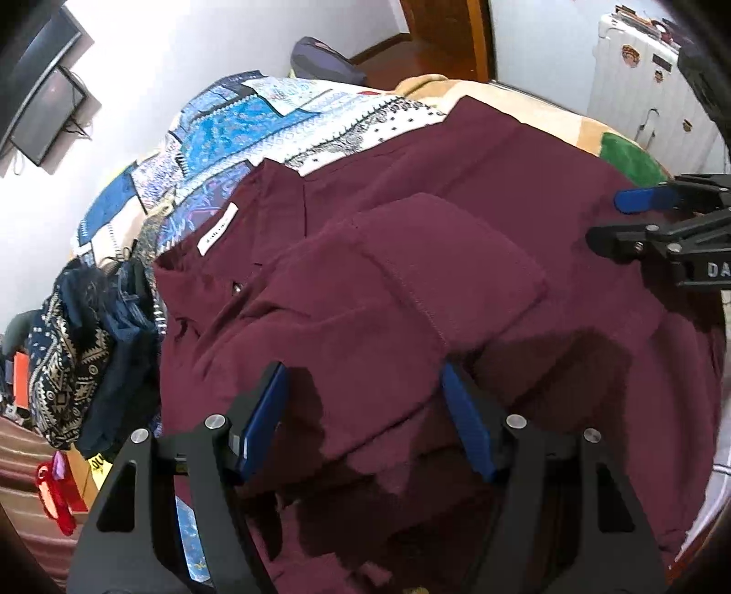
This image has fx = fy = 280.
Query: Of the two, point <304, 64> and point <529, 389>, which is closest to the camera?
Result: The closer one is point <529, 389>.
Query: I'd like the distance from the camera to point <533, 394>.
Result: Somewhere near 10.4cm.
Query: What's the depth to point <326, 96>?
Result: It's 43.7cm away.
